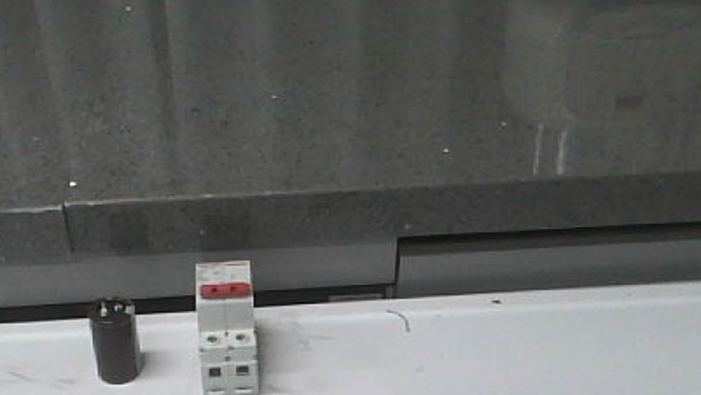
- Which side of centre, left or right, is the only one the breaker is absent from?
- right
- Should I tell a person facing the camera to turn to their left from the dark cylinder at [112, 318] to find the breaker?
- yes
